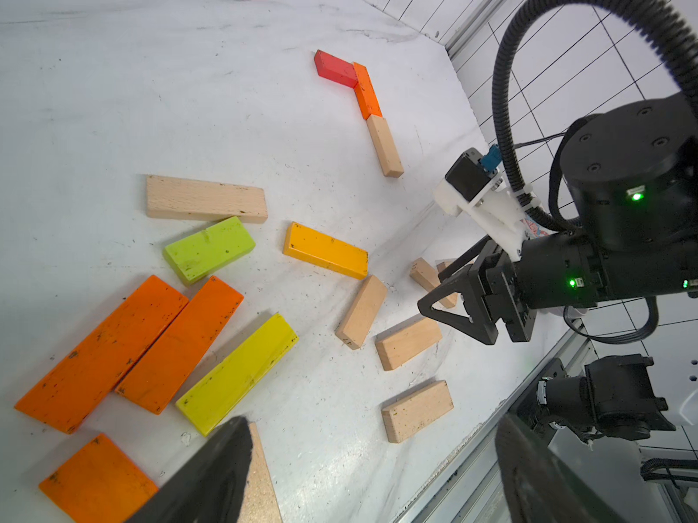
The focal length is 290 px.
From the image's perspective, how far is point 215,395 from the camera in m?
0.206

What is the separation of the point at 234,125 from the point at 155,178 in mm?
104

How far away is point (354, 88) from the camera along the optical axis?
0.443 meters

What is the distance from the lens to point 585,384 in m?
0.397

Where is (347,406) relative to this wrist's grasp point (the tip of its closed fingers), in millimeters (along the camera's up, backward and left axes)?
(-74, -175, 7)

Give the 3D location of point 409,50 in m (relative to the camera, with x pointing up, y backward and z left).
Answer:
(0.410, -0.605, -0.127)

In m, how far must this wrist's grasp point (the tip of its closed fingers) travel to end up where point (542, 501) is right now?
0.049

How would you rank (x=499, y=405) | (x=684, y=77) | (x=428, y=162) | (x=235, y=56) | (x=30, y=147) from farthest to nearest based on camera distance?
(x=428, y=162) > (x=499, y=405) > (x=235, y=56) > (x=30, y=147) > (x=684, y=77)

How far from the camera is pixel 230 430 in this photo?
8.6cm

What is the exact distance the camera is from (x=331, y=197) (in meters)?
0.346

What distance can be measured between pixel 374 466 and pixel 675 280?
259mm

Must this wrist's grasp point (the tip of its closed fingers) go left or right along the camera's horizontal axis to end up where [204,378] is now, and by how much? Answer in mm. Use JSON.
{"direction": "left", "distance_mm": 104}

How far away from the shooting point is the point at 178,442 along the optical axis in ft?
0.650

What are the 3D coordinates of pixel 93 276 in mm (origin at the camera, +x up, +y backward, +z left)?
(-9, -204, 167)

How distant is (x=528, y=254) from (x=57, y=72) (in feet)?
1.261

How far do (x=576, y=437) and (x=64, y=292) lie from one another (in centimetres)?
66.1

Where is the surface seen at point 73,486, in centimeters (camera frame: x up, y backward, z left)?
(-10.9, -16.1, 14.2)

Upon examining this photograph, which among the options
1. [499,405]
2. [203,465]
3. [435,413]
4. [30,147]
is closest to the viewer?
[203,465]

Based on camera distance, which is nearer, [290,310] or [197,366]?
[197,366]

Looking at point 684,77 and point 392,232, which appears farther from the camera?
point 392,232

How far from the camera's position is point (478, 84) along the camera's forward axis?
28.73 inches

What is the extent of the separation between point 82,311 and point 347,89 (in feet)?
1.297

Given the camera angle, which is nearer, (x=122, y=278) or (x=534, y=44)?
(x=122, y=278)

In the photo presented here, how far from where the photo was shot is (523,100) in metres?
0.659

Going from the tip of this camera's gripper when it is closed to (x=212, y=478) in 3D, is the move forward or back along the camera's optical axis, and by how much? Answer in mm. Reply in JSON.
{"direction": "back", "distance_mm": 19}

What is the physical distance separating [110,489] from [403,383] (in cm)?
23.9

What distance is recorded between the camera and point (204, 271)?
0.755 ft
